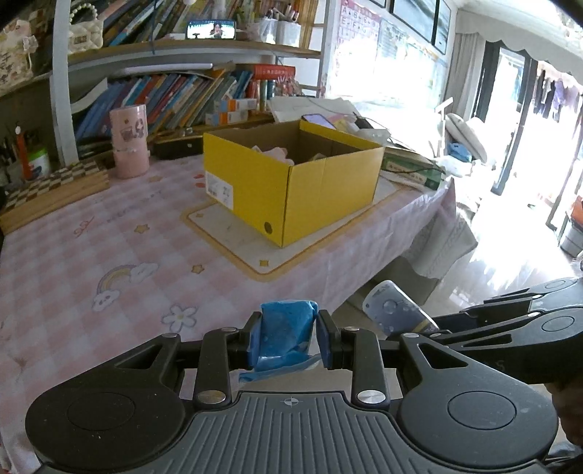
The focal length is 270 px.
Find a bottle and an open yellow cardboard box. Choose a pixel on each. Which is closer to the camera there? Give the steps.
Bottle: at (392, 312), depth ~ 18.5 cm
Open yellow cardboard box: at (292, 179), depth ~ 30.9 cm
Comparison: 18.5 < 30.9
Answer: bottle
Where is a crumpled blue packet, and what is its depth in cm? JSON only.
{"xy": [282, 334], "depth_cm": 13.2}
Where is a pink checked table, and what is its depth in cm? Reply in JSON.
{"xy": [109, 237], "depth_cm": 35.1}
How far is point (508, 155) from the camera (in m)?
2.899
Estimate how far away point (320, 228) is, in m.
0.412
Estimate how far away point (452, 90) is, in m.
2.729
